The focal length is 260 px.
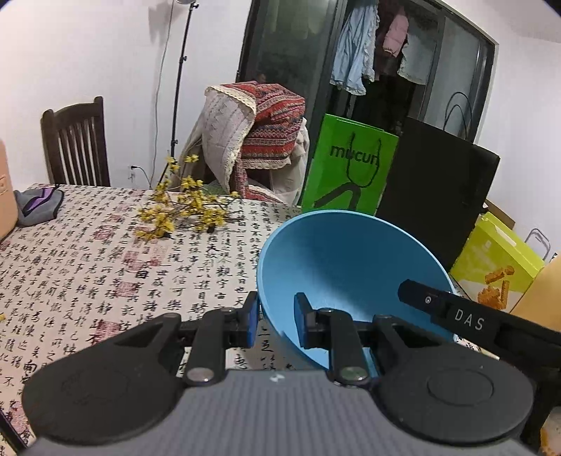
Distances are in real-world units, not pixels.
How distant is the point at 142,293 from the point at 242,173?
67.1cm

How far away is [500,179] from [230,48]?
9.596ft

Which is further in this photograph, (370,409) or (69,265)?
(69,265)

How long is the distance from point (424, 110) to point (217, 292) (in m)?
2.48

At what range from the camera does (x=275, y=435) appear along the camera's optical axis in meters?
0.04

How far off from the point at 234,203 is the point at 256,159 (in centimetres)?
51.2

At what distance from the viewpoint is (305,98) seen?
1911 millimetres

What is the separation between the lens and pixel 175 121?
1570mm

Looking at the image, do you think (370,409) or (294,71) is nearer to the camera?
(370,409)

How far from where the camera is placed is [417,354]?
0.206 feet

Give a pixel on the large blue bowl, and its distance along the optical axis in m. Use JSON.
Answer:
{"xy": [351, 276], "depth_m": 0.240}

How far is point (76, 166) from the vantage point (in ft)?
2.72

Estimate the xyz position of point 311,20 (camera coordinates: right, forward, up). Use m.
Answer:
(0.256, 1.544, 1.676)

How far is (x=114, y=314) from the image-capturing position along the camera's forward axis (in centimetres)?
33.1

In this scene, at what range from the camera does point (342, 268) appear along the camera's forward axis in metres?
0.24

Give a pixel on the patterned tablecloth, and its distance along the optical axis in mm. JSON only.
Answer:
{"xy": [87, 273], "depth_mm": 381}

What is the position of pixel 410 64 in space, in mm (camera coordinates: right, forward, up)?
(1508, 2257, 1940)

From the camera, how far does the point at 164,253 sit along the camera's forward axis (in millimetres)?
480

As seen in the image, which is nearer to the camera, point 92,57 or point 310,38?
point 92,57
